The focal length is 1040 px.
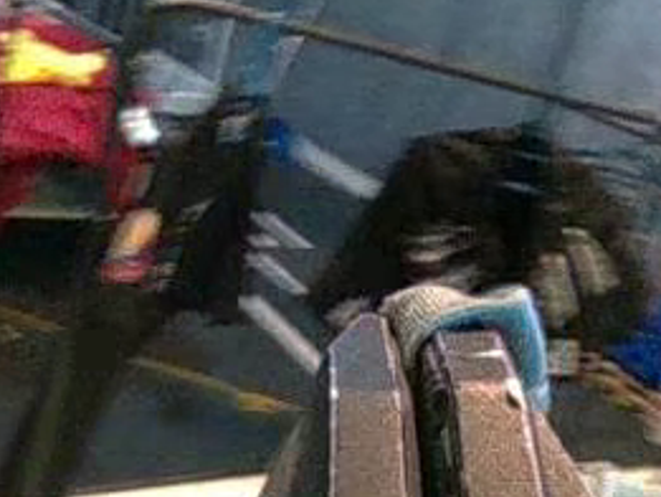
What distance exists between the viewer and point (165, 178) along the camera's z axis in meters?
1.06

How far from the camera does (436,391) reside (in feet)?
0.28

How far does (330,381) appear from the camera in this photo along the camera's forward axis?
3.53 inches

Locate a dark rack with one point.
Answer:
(391, 51)

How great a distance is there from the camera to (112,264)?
1061mm

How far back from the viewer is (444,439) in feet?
0.27

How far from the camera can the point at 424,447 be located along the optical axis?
84 mm

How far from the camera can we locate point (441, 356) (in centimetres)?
9.1

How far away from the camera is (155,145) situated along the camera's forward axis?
3.634 feet

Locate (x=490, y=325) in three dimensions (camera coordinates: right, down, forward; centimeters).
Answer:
(1.8, 0.8, 11.4)
